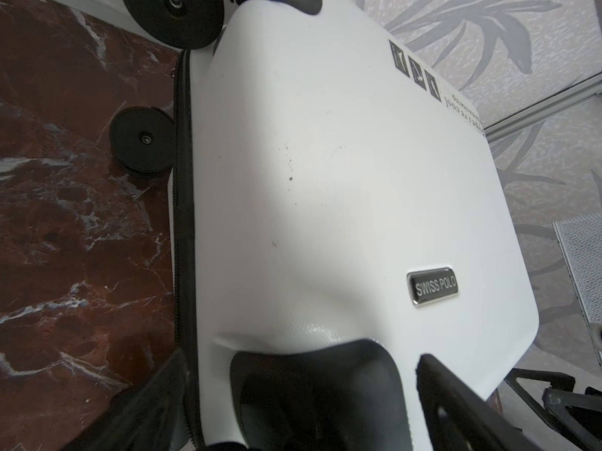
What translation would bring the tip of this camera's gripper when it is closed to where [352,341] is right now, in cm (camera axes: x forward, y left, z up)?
(0.6, -2.1, 0.8)

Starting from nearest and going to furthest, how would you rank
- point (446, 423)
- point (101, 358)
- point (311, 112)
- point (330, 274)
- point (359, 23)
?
1. point (446, 423)
2. point (330, 274)
3. point (311, 112)
4. point (359, 23)
5. point (101, 358)

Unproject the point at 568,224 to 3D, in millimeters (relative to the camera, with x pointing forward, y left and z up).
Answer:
(537, -565, 2)

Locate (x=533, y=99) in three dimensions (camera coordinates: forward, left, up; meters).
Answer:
(0.613, -0.563, 0.287)

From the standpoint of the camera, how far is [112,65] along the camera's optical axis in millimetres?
280

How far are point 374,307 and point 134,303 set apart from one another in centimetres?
23.4

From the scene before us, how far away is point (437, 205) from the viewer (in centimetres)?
17.9

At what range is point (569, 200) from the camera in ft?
1.98

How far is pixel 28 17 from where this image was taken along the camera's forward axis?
9.62 inches

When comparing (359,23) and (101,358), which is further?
(101,358)

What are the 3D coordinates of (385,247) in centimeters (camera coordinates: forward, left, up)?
(13.0, -4.3, -1.0)

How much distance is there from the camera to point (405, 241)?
142 mm

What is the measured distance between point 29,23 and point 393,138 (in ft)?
1.17

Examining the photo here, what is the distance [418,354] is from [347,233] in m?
0.07

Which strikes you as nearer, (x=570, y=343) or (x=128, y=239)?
(x=128, y=239)

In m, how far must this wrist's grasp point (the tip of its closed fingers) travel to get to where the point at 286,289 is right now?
0.03

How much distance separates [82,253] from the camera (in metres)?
0.23

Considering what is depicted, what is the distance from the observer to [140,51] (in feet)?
0.99

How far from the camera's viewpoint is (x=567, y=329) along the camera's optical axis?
59.9 centimetres

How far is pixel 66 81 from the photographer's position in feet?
0.82

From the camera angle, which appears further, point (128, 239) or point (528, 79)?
point (528, 79)

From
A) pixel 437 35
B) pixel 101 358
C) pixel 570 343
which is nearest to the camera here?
pixel 101 358

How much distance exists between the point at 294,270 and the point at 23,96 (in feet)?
1.01

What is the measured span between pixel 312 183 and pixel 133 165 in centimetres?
20.5

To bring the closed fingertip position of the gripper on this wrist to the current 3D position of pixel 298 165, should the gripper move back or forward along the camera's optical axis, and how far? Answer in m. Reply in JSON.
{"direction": "forward", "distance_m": 0.019}

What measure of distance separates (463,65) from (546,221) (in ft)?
1.43

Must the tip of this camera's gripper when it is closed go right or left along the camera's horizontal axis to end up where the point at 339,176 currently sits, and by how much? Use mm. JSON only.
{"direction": "right", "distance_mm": 19}
